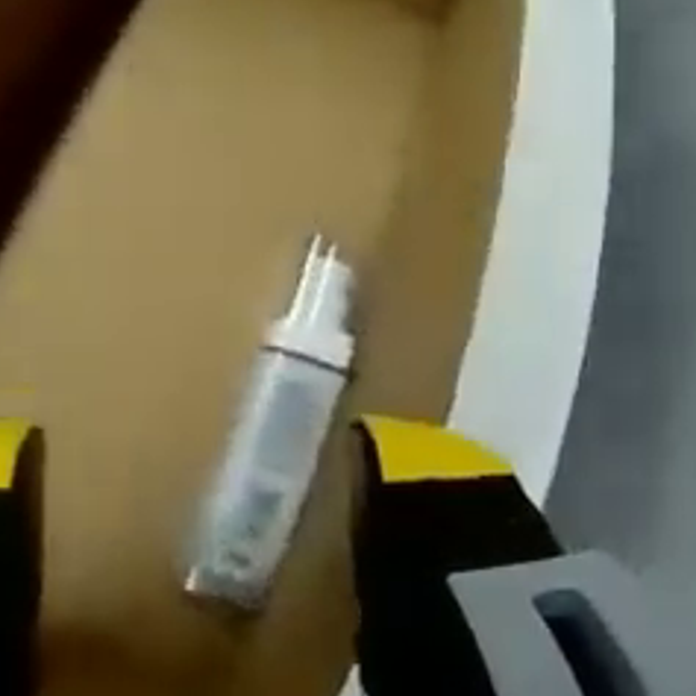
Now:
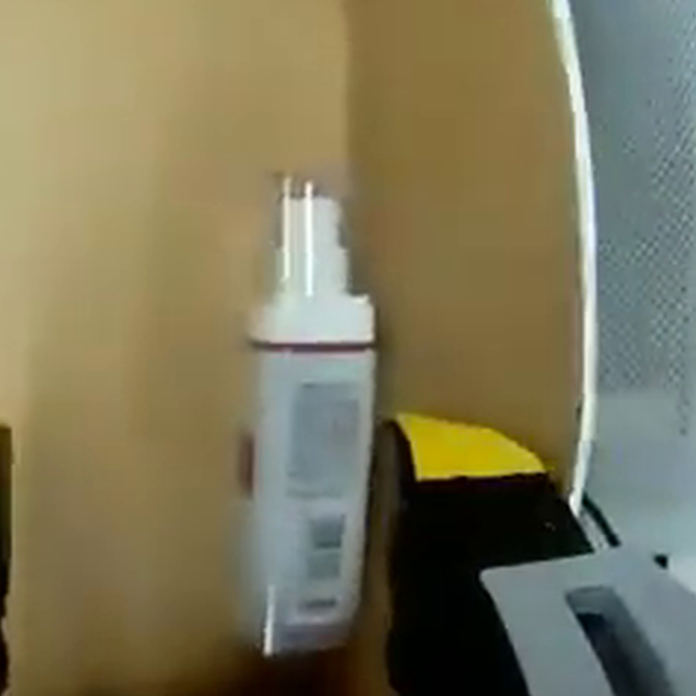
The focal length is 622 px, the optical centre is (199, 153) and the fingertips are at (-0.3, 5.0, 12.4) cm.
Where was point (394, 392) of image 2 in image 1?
[355, 407]
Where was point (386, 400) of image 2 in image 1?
[346, 411]
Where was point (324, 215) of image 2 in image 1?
[338, 273]
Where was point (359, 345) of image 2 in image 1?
[336, 368]
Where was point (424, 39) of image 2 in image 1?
[441, 162]
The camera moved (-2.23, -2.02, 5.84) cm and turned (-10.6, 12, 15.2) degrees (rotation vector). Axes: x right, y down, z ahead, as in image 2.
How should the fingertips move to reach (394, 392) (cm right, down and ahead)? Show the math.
In image 1: (355, 407)
Lens distortion: large, but it has little effect on this depth
Corrected for the turn = (355, 407) rotated by (10.6, -12, -15.2) degrees = (259, 247)
Parallax in y = 247 - 392 = -145 px
Pixels from centre = 247 - 153 = 94 px
Depth = (focal length × move down - pixels from centre × move ahead) / parallax = (622 × (-2.02) - 94 × 5.84) / (-145) = (-1256.44 - 548.96) / (-145) = -1805.4 / (-145) = 12.5 cm
Right of the camera ≈ 4.3 cm
Down from the camera ≈ 5.3 cm
From the fingertips = (right, down, depth) - fingertips = (4.3, 5.3, 12.5) - (-0.3, 5.0, 12.4) = (4.6, 0.3, 0.1) cm
Between the fingers? maybe
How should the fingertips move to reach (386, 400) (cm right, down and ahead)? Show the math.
In image 1: (346, 411)
Lens distortion: large, but it has little effect on this depth
Corrected for the turn = (346, 411) rotated by (10.6, -12, -15.2) degrees = (253, 253)
Parallax in y = 253 - 400 = -147 px
Pixels from centre = 253 - 153 = 100 px
Depth = (focal length × move down - pixels from centre × move ahead) / parallax = (622 × (-2.02) - 100 × 5.84) / (-147) = (-1256.44 - 584) / (-147) = -1840.44 / (-147) = 12.5 cm
Right of the camera ≈ 4.1 cm
Down from the camera ≈ 5.5 cm
From the fingertips = (right, down, depth) - fingertips = (4.1, 5.5, 12.5) - (-0.3, 5.0, 12.4) = (4.4, 0.5, 0.1) cm
Between the fingers? maybe
